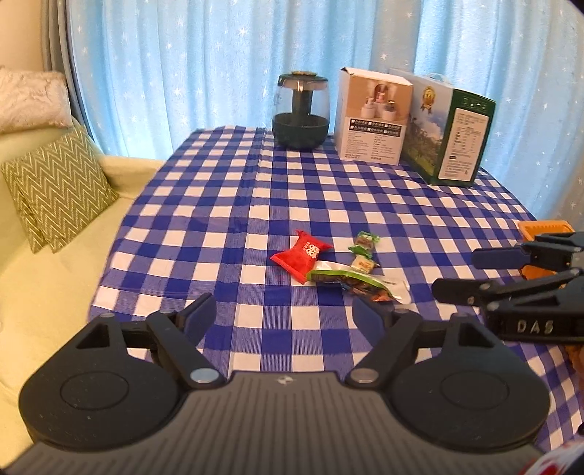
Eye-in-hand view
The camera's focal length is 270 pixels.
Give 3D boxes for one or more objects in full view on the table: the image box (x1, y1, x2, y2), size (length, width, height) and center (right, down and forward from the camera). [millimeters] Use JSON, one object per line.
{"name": "red snack packet", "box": [270, 230, 332, 284], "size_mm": [57, 44, 24], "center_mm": [11, 18, 314]}

